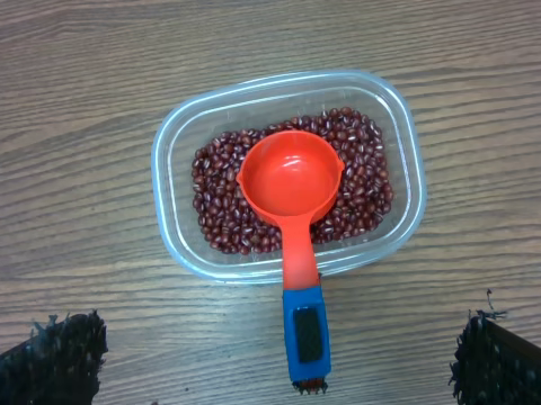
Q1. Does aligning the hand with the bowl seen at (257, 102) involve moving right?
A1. No.

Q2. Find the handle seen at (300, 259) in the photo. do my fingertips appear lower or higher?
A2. In the photo, the fingertips appear lower than the handle seen at (300, 259).

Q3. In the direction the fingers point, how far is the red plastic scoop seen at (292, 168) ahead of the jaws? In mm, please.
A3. Estimated 169 millimetres.

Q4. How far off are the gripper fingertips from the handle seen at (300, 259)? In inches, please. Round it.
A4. roughly 4 inches

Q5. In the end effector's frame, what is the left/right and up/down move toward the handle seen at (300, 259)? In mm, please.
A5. The gripper should go 8 millimetres right and 44 millimetres down.

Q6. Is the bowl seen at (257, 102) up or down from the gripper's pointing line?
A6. To aim directly at the bowl seen at (257, 102), the end effector must shift, in its own frame, up.

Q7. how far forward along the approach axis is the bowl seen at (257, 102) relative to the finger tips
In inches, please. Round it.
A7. 6 inches along the approach axis.

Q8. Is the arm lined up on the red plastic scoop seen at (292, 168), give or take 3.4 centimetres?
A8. Yes.

